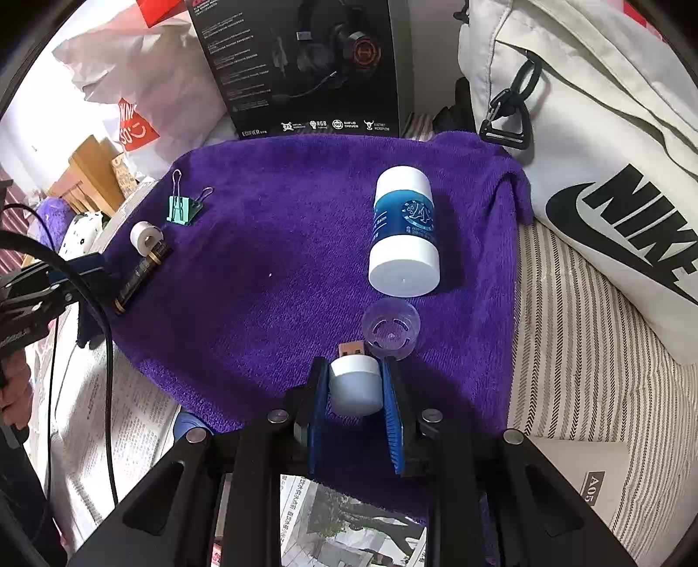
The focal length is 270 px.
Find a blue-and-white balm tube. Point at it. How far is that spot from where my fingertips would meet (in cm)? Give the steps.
Where the fingertips would meet: at (358, 372), depth ≈ 12.9 cm
Blue-and-white balm tube: at (403, 261), depth ≈ 11.8 cm
Forward = object depth - fingertip depth = 11.8 - 12.9 = -1.1 cm
Right of the fingertips ≈ 2.0 cm
Down from the fingertips ≈ -5.3 cm
Straight-line distance = √(forward² + right² + down²) = √((-1.1)² + 2.0² + (-5.3)²) = 5.8 cm
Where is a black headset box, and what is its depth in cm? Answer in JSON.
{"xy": [318, 73], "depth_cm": 18.7}
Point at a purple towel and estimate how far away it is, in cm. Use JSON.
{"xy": [260, 288], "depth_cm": 16.2}
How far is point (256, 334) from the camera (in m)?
0.15
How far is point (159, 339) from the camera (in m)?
0.15
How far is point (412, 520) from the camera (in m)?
0.09
